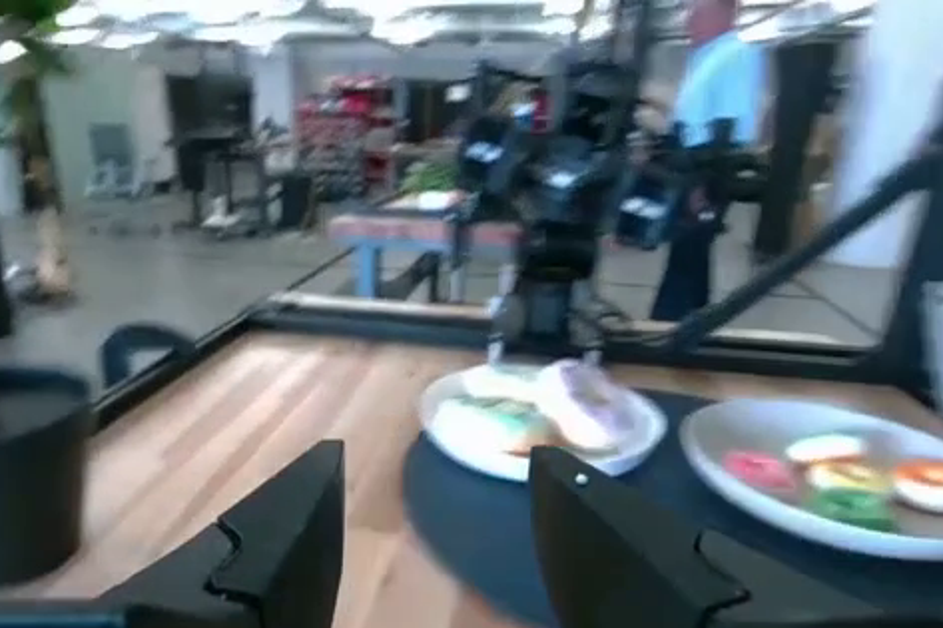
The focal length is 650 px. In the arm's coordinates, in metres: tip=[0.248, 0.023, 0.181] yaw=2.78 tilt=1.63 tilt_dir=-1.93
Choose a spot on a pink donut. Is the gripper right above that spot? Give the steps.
Pink donut: pixel (760, 469)
Spot straight below the gripper: below the picture
Error right in the picture ≈ 0.257 m
Error up in the picture ≈ 0.326 m
Picture right, in the arm's axes = (cos(yaw), sin(yaw)) = (cos(2.78), sin(2.78)) = (-0.935, 0.354)
Picture up, in the arm's axes = (-sin(yaw), cos(yaw)) = (-0.354, -0.935)
Move = error right × picture right + error up × picture up = 0.257 × (-0.935, 0.354) + 0.326 × (-0.354, -0.935) = (-0.356, -0.214) m
New position = tip + move = (0.248, 0.023) + (-0.356, -0.214) = (-0.108, -0.191) m
Distance to move = √((-0.356)² + (-0.214)²) = 0.415 m
Lined up (within 0.02 m)? 0.415 ≥ 0.02, so no
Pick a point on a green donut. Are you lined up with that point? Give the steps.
Green donut: pixel (854, 507)
Spot straight below the gripper: below the picture
Error right in the picture ≈ 0.291 m
Error up in the picture ≈ 0.275 m
Picture right, in the arm's axes = (cos(yaw), sin(yaw)) = (cos(2.78), sin(2.78)) = (-0.935, 0.354)
Picture up, in the arm's axes = (-sin(yaw), cos(yaw)) = (-0.354, -0.935)
Move = error right × picture right + error up × picture up = 0.291 × (-0.935, 0.354) + 0.275 × (-0.354, -0.935) = (-0.369, -0.154) m
New position = tip + move = (0.248, 0.023) + (-0.369, -0.154) = (-0.121, -0.131) m
Distance to move = √((-0.369)² + (-0.154)²) = 0.400 m
Lined up (within 0.02 m)? 0.400 ≥ 0.02, so no
